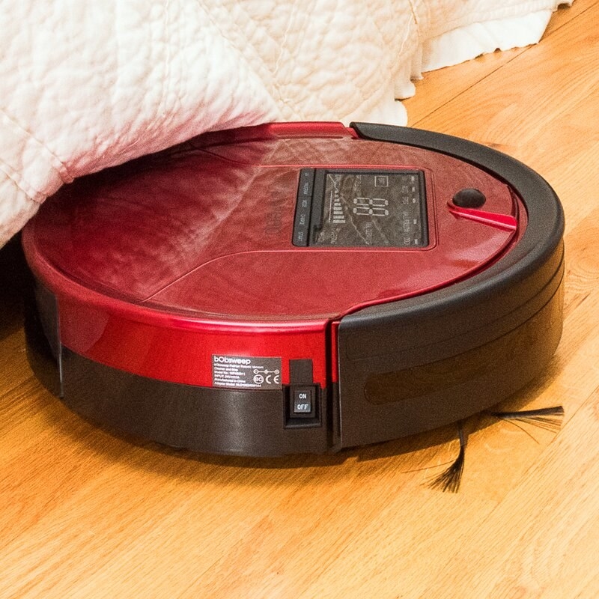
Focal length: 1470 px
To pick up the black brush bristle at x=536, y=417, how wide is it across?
0.4 inches
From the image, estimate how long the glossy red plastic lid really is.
12.5 inches
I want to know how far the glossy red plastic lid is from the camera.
37.0 inches
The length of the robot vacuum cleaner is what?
12.7 inches
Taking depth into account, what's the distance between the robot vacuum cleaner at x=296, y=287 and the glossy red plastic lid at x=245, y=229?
3.1 inches
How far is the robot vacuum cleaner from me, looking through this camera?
34.7 inches
